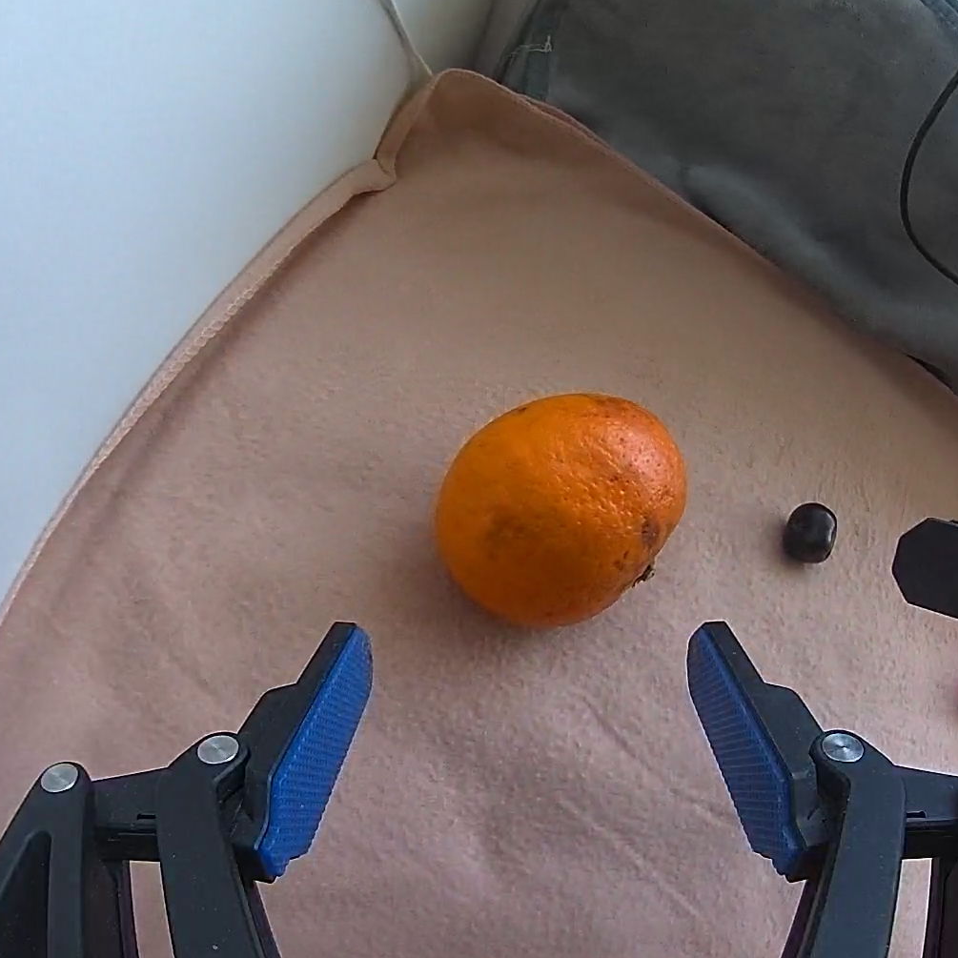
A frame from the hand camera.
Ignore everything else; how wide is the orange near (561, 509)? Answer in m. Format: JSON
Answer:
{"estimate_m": 0.07}
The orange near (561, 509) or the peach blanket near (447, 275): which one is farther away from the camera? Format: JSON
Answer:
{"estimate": "peach blanket"}
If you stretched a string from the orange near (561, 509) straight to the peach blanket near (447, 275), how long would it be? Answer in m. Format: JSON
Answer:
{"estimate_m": 0.14}
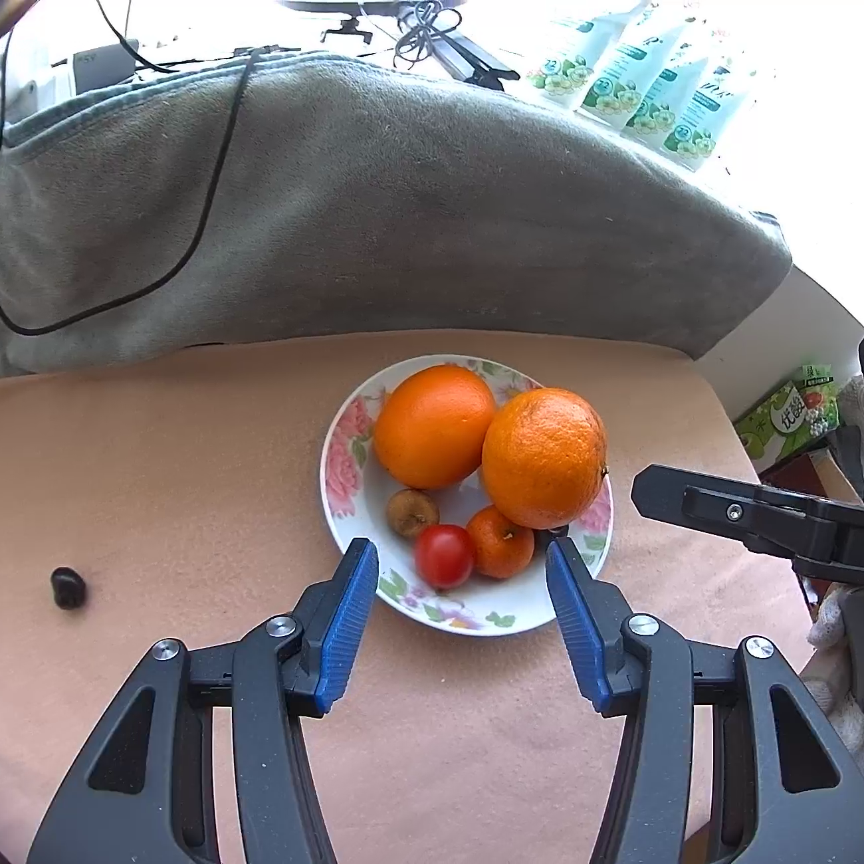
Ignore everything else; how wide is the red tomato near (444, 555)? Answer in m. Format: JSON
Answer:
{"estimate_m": 0.03}
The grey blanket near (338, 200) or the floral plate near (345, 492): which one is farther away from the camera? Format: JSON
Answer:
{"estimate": "floral plate"}
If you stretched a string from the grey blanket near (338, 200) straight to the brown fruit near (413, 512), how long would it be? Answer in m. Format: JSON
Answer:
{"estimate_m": 0.17}
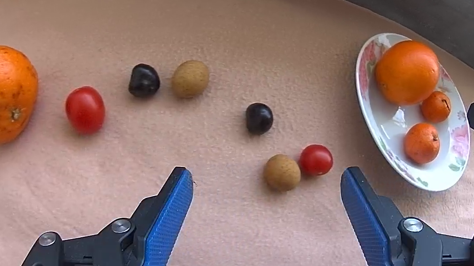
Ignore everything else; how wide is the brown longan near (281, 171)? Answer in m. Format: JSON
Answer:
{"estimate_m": 0.03}
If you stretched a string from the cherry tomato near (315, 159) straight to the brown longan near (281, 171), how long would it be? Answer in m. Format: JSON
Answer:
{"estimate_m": 0.03}
